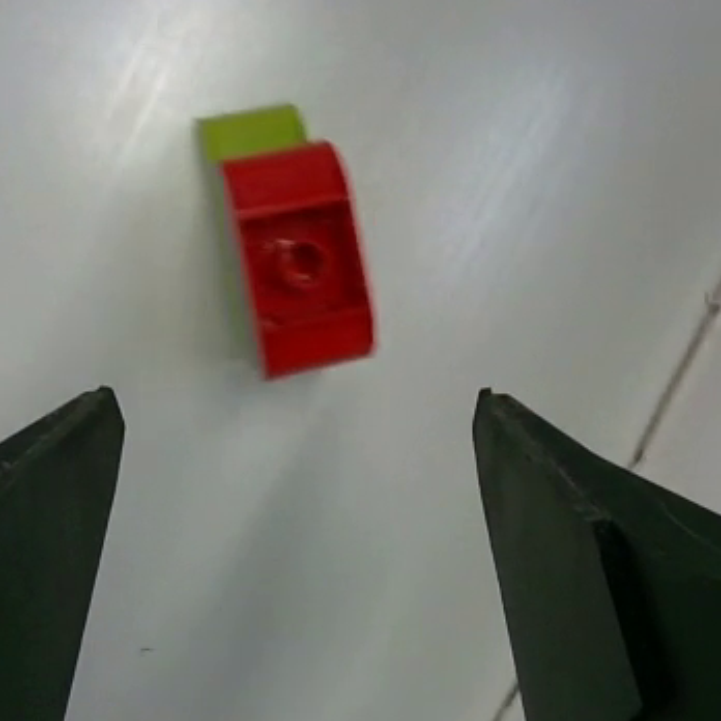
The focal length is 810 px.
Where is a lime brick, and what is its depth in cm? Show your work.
Pixel: (251, 135)
Edges: (200, 144), (301, 120)
Size in pixels = √((301 - 200)² + (144 - 120)²) = 104 px
Physical size ≈ 3.2 cm
Distance = focal length × physical size / size in pixels = 810 × 3.2 / 104 = 24.9 cm
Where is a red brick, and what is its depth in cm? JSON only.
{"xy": [303, 257], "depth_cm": 21.4}
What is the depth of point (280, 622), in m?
0.282
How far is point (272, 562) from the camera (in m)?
0.279
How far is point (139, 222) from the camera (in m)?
0.259
